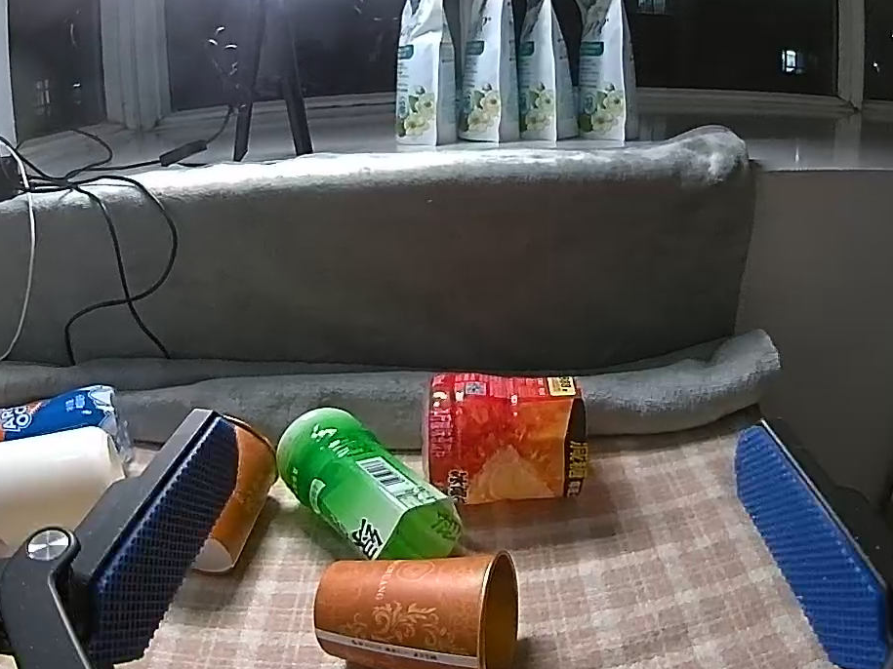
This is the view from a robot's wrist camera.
**If x runs from the photo's left edge rightward, is the red snack canister @ (503, 436)'s x minus the green bottle @ (368, 487)'s x negative?**
no

**Which side of the red snack canister @ (503, 436) is the green bottle @ (368, 487) not on, left or right?**
right

